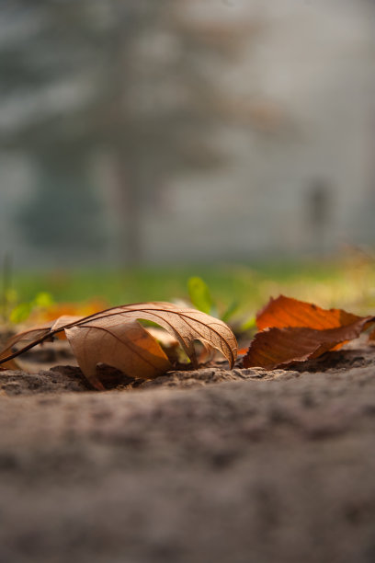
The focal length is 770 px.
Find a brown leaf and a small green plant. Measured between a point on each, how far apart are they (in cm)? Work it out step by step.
Brown leaf: pixel (301, 315), depth ≈ 44.6 cm
Small green plant: pixel (213, 308), depth ≈ 52.2 cm
Difference across the image ≈ 4.8 cm
Depth difference = 52.2 - 44.6 = 7.6 cm
Total distance = sqrt(difference across the image^2 + depth difference^2) = sqrt(4.8^2 + 7.6^2) = 9.0 cm
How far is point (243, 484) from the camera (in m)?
0.274
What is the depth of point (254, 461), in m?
0.284
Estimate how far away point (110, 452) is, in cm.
28.8
